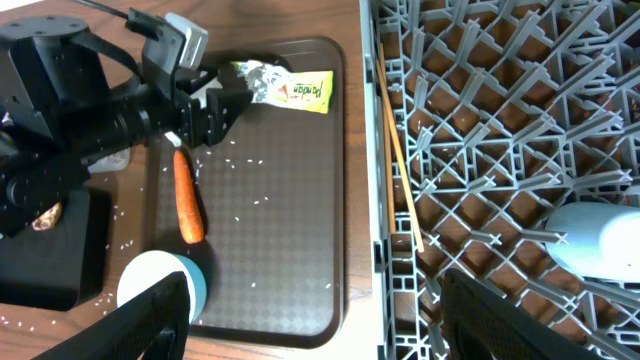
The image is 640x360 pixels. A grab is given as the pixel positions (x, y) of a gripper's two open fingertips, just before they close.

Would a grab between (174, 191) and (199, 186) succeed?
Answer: Yes

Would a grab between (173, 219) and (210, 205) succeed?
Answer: Yes

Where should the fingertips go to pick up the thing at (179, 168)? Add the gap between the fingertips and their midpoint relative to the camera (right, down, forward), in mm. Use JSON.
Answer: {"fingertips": [[174, 200], [200, 190]], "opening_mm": 45, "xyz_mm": [-185, 25, 466]}

